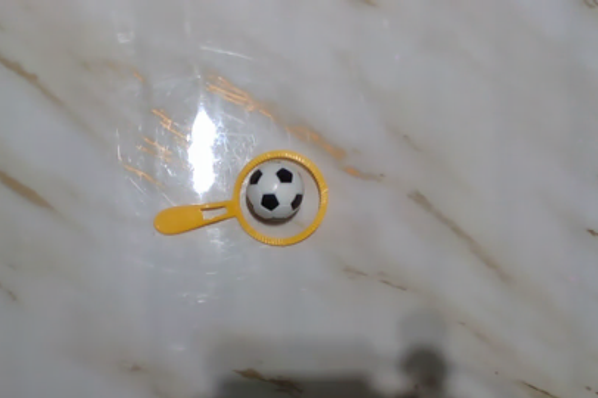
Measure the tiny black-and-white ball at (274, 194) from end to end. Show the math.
Actual size ≈ 3.5 cm
Edges: (274, 161), (274, 220)
Apparent size = 220 - 161 = 59 px
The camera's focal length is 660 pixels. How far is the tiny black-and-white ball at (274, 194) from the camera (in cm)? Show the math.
Depth = focal length × actual size / apparent size = 660 × 3.5 / 59 = 39.2 cm
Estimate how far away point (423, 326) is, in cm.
42.8
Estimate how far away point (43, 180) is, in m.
0.426
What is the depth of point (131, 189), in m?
0.426
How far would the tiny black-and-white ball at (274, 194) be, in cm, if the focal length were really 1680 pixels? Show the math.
Depth = focal length × actual size / apparent size = 1680 × 3.5 / 59 = 99.7 cm
